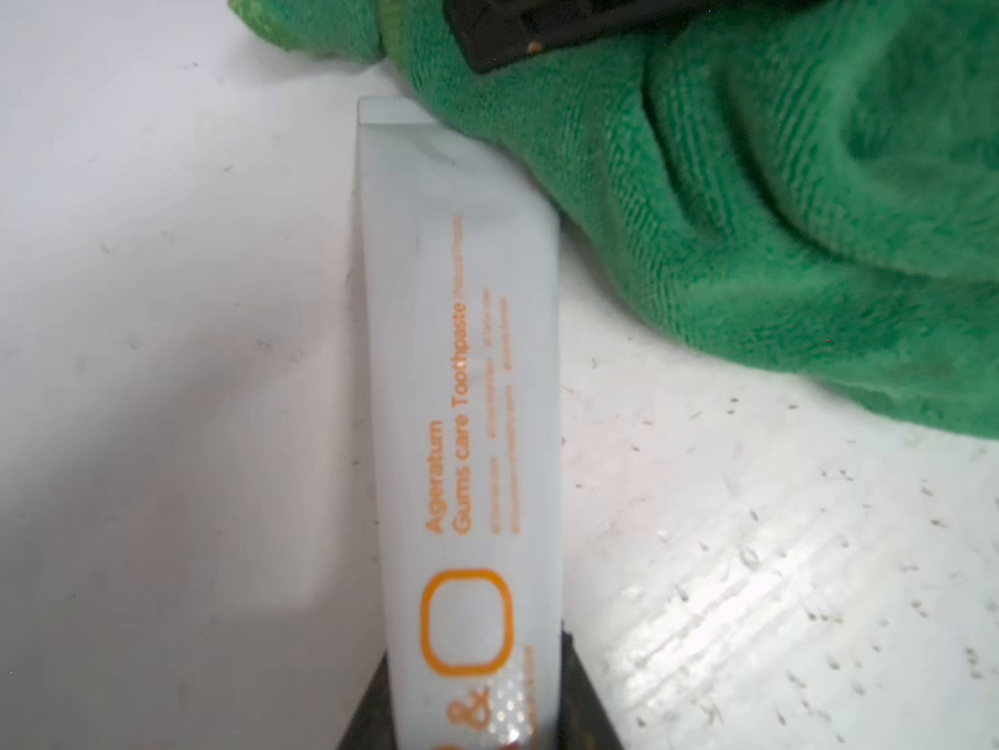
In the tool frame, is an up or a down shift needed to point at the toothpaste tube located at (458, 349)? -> up
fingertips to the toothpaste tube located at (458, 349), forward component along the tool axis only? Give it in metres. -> 0.016
